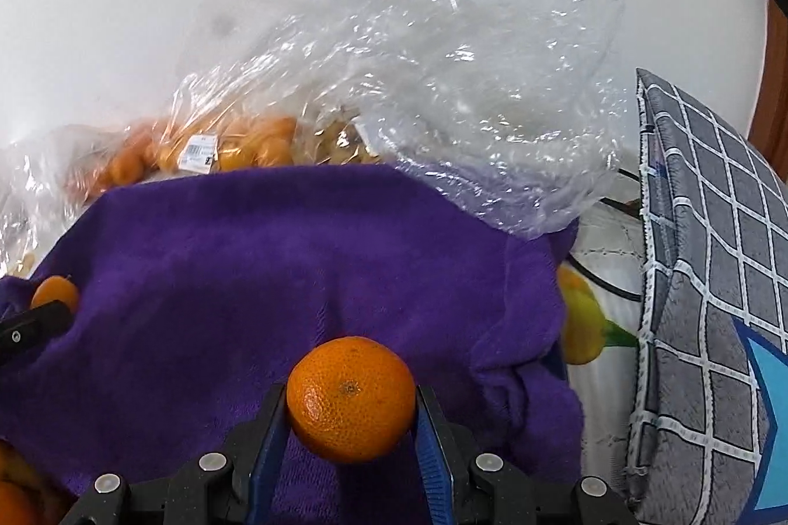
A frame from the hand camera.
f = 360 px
1. Judging by the image, how wide do you think the orange @ (351, 391) is?
A) 3.9 centimeters B) 13.2 centimeters C) 7.2 centimeters
A
2. Is it the orange @ (351, 391) or the purple towel @ (209, 283) that's closer to the camera?
A) the purple towel B) the orange
B
